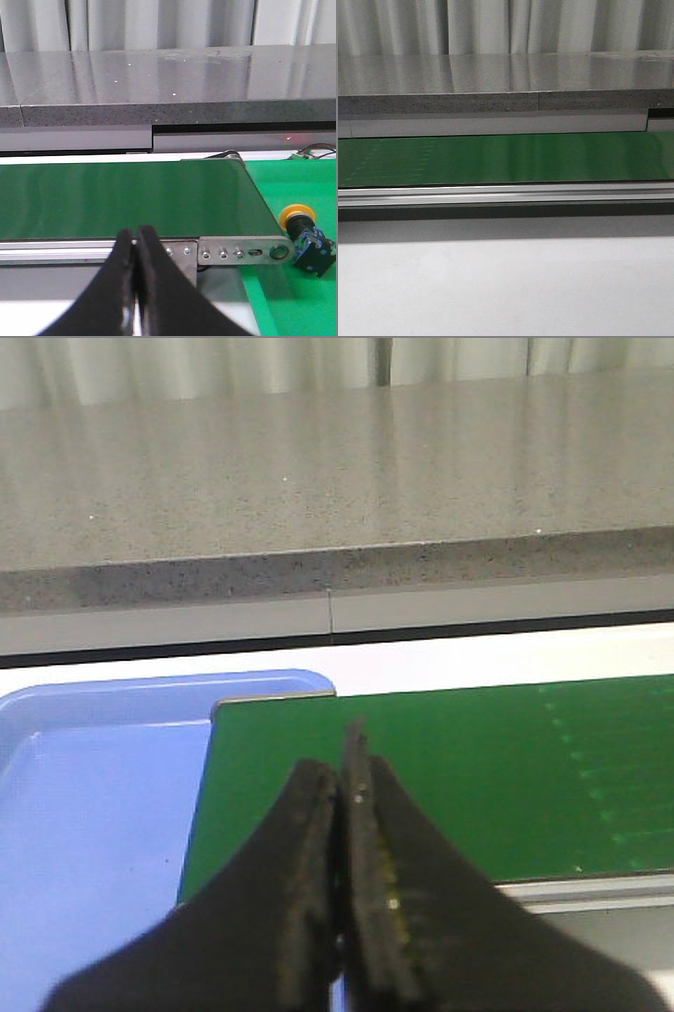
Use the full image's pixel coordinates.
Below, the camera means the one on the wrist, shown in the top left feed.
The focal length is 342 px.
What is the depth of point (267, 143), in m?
0.611
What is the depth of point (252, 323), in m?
0.307
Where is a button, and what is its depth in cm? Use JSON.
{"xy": [305, 237], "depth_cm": 34.3}
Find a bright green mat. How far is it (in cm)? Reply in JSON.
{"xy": [323, 293], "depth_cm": 32.3}
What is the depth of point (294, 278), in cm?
34.1
